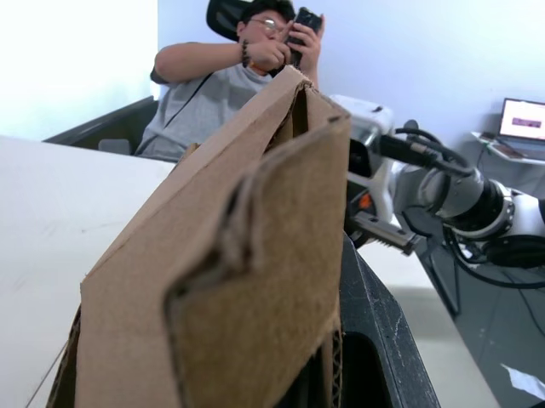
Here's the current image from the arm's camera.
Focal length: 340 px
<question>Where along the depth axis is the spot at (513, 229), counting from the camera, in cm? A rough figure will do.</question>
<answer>33 centimeters</answer>
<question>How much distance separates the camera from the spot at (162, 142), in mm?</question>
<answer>968 millimeters</answer>
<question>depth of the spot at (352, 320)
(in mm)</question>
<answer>64 millimeters</answer>
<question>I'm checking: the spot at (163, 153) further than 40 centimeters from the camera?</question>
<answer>yes</answer>
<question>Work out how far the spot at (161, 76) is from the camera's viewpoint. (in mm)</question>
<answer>929 millimeters</answer>
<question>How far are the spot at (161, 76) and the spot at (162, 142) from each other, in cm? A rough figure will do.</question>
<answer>18 centimeters</answer>
